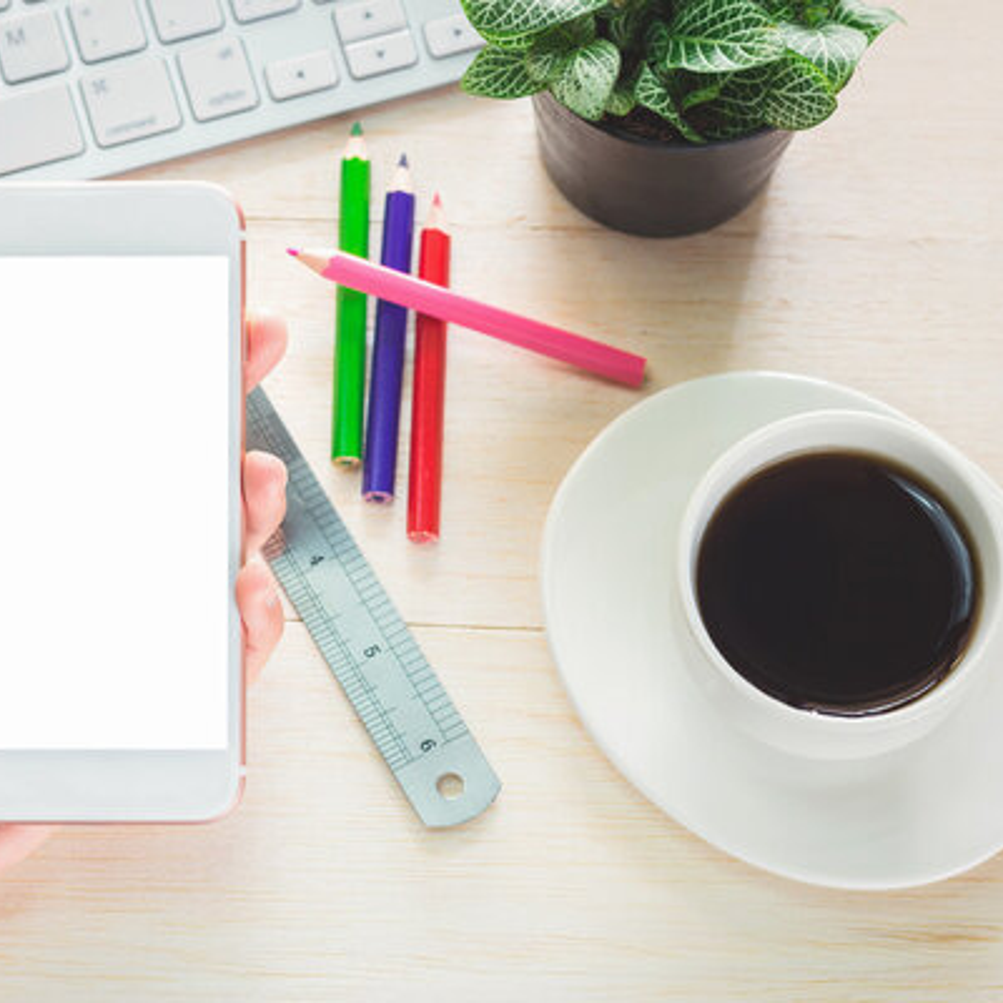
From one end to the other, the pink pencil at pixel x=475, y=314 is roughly 89 millimetres.
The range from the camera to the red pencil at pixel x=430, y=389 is 431 millimetres.
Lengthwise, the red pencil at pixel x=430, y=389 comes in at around 82 millimetres.
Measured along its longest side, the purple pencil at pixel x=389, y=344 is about 83 millimetres.
